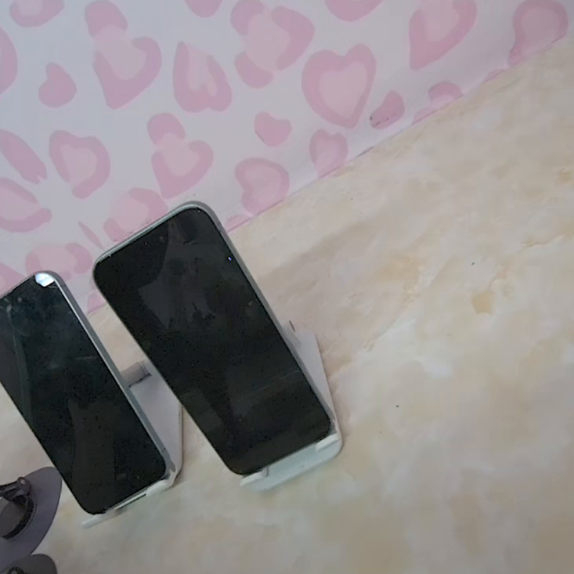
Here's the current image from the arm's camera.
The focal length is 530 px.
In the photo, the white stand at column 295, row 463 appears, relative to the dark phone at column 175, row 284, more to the right.
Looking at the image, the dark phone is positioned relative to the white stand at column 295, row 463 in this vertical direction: up.
